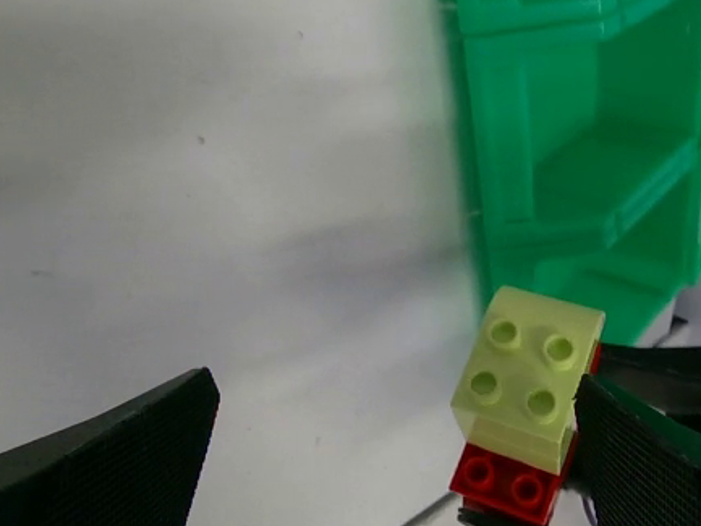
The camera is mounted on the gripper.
How far sideways must you move the gripper to be aligned with the pale yellow-green lego at column 536, row 342?
(A) 3.9 centimetres to the left
(B) 3.9 centimetres to the right
(B) 3.9 centimetres to the right
1.1 centimetres forward along the gripper axis — would that still leave it short of the pale yellow-green lego at column 536, row 342?
(A) Yes
(B) No
(A) Yes
